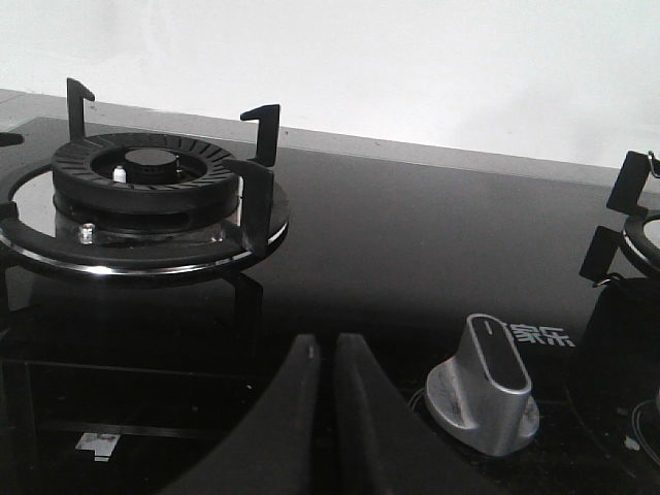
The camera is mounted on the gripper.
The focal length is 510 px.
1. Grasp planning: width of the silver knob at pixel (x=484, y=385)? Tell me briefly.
That'd be about 4.2 cm.
